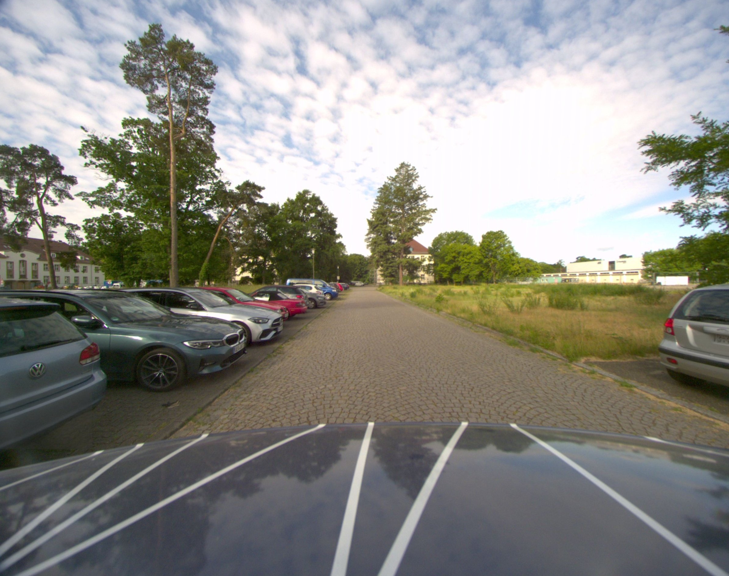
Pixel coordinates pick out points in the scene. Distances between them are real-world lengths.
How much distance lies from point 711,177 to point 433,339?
697 centimetres

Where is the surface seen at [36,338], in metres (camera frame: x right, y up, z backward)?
(-3.00, -0.46, -2.63)

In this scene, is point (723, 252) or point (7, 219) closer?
point (723, 252)

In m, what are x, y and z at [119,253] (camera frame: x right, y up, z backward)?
(-52.22, 7.48, -60.76)

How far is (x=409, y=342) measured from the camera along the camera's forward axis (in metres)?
7.51

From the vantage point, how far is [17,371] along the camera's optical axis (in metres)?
2.27

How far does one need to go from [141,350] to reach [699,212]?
1397cm

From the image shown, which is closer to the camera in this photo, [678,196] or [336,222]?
[678,196]

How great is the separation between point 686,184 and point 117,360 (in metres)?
11.3

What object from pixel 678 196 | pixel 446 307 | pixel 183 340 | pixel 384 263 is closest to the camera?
pixel 183 340

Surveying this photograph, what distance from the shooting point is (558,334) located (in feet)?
21.3

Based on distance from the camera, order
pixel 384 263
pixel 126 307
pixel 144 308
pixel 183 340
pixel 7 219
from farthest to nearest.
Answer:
pixel 384 263, pixel 7 219, pixel 144 308, pixel 126 307, pixel 183 340

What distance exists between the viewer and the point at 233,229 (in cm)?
4944

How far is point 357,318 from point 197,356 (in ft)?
28.9

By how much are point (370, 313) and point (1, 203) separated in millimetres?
54766

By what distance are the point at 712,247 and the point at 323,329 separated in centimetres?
1100

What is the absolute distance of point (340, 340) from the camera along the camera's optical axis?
8.01m

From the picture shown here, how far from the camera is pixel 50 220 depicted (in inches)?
1635

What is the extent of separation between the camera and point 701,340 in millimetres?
3310

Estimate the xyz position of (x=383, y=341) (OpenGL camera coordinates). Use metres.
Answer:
(0.54, -1.47, -7.66)

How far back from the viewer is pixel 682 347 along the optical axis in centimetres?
348

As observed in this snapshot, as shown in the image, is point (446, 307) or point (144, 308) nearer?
point (144, 308)

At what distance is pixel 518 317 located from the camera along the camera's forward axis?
39.1 ft
